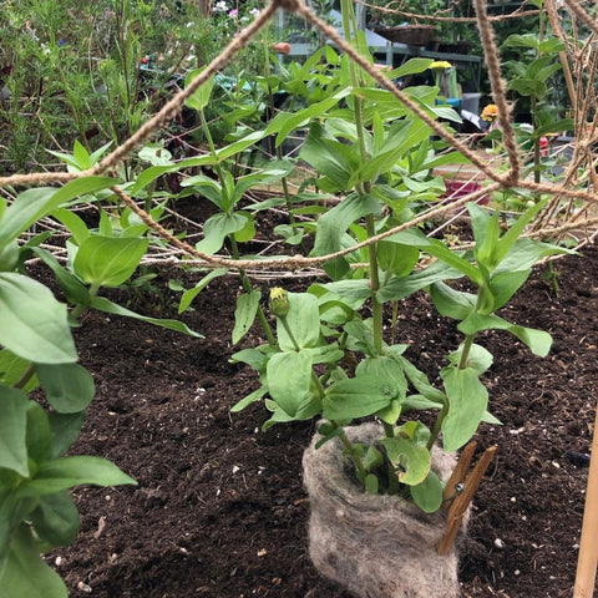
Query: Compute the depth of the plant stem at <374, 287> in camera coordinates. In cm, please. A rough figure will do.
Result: 65 centimetres
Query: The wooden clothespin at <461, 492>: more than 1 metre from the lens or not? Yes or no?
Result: no
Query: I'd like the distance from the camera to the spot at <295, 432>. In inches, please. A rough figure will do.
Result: 34 inches
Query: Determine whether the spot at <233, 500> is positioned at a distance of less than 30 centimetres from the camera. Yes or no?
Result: no
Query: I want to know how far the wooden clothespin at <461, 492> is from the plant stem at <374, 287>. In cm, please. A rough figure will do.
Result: 16 centimetres
